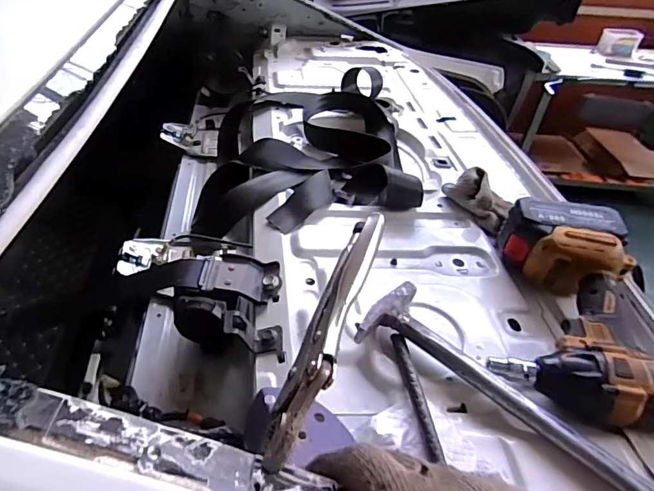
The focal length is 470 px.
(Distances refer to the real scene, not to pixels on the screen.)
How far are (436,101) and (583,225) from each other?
0.519 metres

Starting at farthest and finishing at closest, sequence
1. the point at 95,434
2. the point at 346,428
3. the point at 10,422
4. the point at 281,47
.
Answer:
the point at 281,47 → the point at 346,428 → the point at 95,434 → the point at 10,422

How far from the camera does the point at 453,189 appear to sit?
0.701 metres

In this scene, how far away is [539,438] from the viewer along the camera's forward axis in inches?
16.91

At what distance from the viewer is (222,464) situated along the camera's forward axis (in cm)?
22.7

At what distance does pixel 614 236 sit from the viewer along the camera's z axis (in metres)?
0.565

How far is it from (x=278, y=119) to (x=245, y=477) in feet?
2.405

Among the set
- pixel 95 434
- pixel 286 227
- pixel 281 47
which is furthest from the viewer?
pixel 281 47

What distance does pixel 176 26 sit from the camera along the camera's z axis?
1.194m

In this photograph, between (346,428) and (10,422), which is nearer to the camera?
(10,422)

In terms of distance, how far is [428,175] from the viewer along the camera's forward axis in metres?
0.787

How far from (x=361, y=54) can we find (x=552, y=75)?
1.834 metres

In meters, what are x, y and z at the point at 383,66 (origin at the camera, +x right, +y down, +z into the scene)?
(0.133, -0.441, 1.148)

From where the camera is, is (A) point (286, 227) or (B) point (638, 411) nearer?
(B) point (638, 411)

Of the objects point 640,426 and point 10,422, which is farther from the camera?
point 640,426

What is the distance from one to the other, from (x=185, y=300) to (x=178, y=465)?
1.054ft

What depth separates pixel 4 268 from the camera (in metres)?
1.078

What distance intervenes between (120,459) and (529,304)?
498 mm

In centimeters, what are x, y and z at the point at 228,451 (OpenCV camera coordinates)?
(-5.0, 10.0, 23.1)

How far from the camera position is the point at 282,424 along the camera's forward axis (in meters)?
0.242

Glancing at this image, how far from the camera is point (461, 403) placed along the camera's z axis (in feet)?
1.512

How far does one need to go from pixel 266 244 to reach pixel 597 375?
360 millimetres

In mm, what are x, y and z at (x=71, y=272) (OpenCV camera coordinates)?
(-669, 72, 1134)
